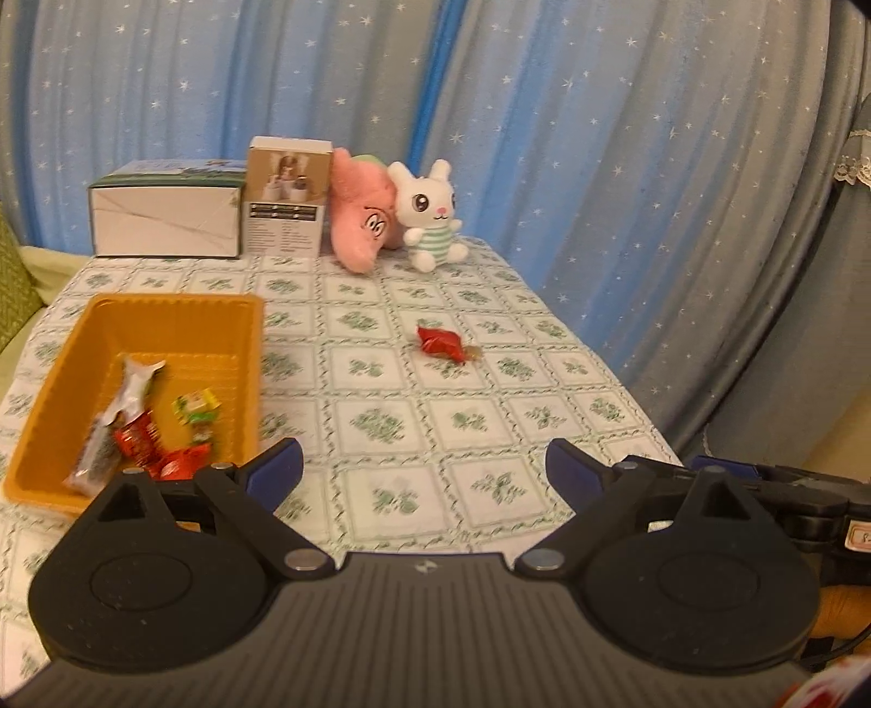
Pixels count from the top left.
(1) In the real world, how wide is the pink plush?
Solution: Roughly 10.9cm.
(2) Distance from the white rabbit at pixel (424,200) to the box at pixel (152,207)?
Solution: Roughly 44.2cm.
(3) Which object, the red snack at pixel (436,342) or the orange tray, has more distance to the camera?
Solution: The red snack.
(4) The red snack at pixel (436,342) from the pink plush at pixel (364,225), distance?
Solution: Roughly 26.6cm.
